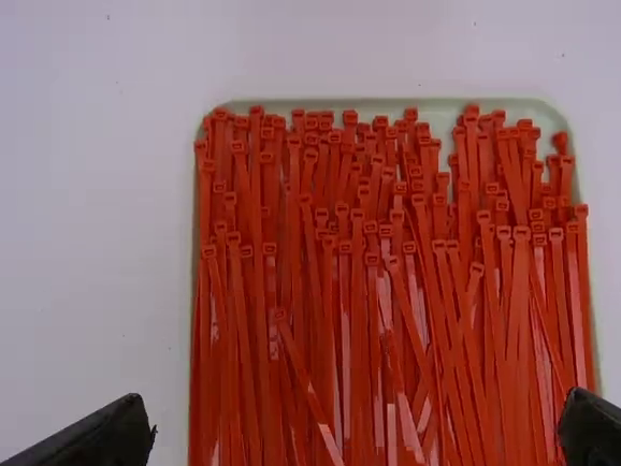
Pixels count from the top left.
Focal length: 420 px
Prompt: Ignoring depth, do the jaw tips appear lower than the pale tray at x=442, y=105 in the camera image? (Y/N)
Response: Y

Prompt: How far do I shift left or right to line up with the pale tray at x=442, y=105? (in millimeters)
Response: right: 63mm

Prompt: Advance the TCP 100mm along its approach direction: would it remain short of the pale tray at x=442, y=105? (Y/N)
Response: Y

